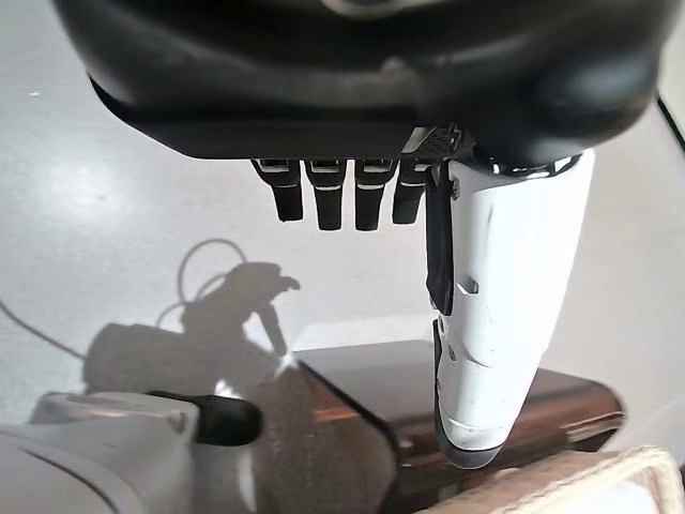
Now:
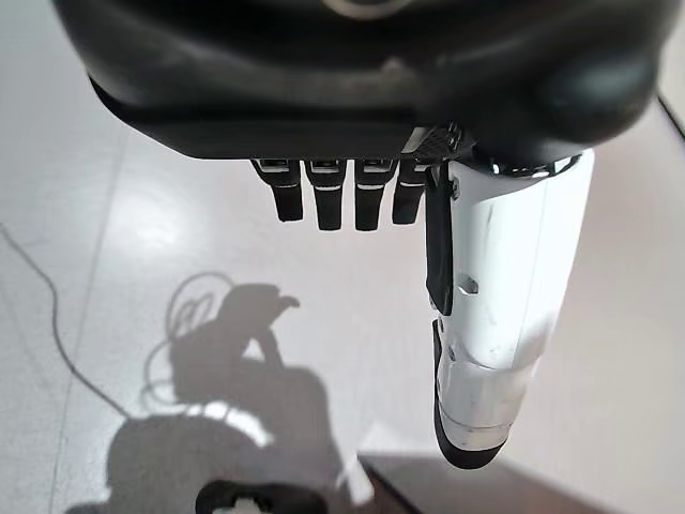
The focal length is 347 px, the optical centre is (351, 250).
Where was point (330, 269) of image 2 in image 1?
[242, 190]
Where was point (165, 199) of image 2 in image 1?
[43, 135]
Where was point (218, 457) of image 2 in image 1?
[151, 375]
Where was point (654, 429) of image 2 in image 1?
[572, 300]
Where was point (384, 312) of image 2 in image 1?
[305, 225]
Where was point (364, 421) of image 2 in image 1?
[294, 325]
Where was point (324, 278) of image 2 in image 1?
[237, 200]
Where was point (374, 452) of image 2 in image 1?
[306, 350]
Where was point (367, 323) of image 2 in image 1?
[288, 238]
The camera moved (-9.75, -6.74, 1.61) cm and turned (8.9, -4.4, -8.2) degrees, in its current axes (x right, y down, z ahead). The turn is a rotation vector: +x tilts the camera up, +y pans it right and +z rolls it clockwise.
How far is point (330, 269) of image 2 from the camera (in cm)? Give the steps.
Match in image 1: (242, 190)
Lens distortion: small
Corrected for the turn = (242, 190) rotated by (-8.9, 4.4, 8.2) degrees = (278, 233)
Shift in x = 278 - 330 = -52 px
Pixels from centre = 278 - 351 = -73 px
Depth = (focal length * move right - pixels from centre * move ahead) / shift = (347 * (-9.75) - (-73) * 1.61) / (-52) = (-3383.25 - (-117.53)) / (-52) = -3265.72 / (-52) = 62.8 cm
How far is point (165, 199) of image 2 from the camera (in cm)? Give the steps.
Match in image 1: (43, 135)
Lens distortion: small
Corrected for the turn = (43, 135) rotated by (-8.9, 4.4, 8.2) degrees = (113, 161)
Shift in x = 113 - 165 = -52 px
Pixels from centre = 113 - 351 = -238 px
Depth = (focal length * move right - pixels from centre * move ahead) / shift = (347 * (-9.75) - (-238) * 1.61) / (-52) = (-3383.25 - (-383.18)) / (-52) = -3000.07 / (-52) = 57.7 cm
